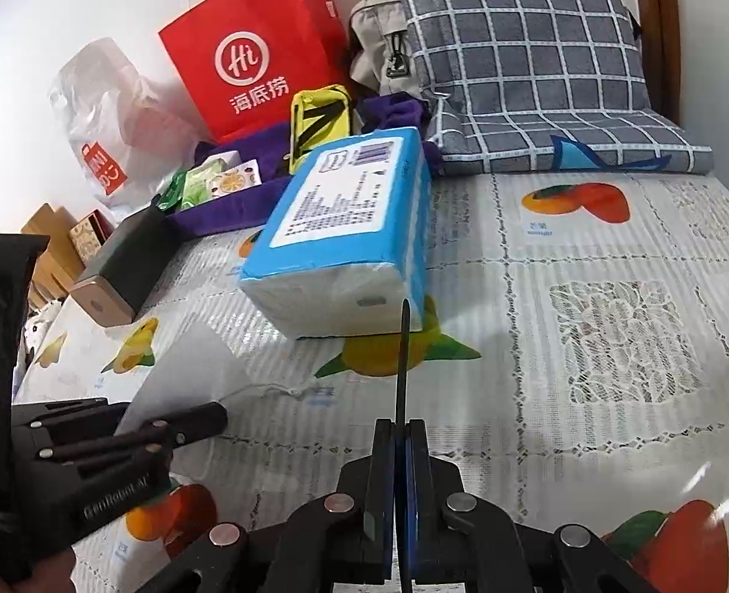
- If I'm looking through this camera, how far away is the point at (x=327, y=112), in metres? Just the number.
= 0.335
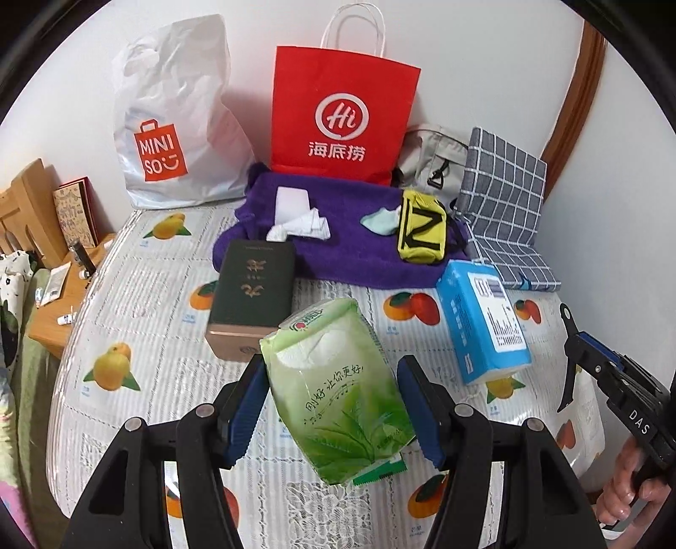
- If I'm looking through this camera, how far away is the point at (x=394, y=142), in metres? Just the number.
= 0.385
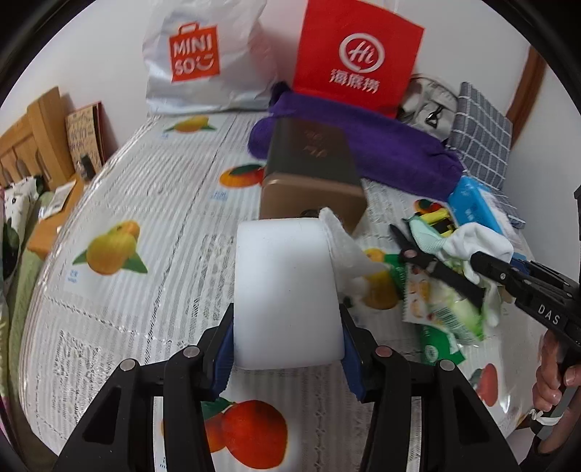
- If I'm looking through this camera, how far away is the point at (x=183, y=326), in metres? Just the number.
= 0.139
